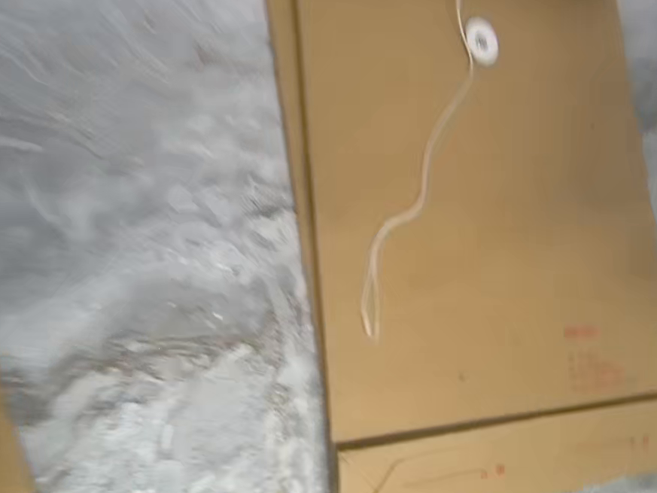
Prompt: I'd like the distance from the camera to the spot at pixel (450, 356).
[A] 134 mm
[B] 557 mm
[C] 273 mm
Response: C

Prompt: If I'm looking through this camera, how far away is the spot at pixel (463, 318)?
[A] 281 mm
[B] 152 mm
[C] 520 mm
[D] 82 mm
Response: A

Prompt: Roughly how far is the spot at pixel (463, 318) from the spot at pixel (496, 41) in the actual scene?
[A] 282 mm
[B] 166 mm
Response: B

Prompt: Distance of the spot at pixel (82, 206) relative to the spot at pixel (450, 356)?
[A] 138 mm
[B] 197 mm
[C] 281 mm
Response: B

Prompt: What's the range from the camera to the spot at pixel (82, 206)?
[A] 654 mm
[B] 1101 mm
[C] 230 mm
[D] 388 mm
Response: C

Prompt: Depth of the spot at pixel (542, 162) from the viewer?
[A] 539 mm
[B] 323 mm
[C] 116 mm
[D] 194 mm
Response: B

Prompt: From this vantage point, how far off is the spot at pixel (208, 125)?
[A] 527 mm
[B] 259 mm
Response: B

